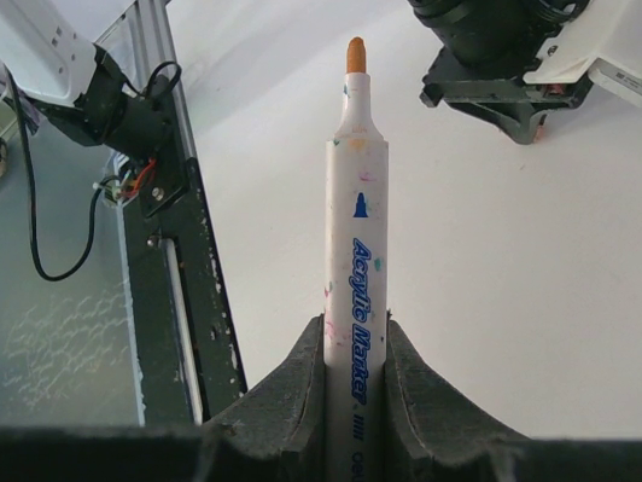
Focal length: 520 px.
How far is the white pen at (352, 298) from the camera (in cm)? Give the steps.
Actual size ≈ 1.2 cm
Opposite edges: (326, 298), (385, 298)
Apparent size = 385 - 326 = 59 px
Depth = focal length · actual size / apparent size = 520 · 1.2 / 59 = 10.6 cm
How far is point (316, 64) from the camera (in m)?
0.522
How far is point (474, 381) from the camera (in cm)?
34.3
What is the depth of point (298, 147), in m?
0.498
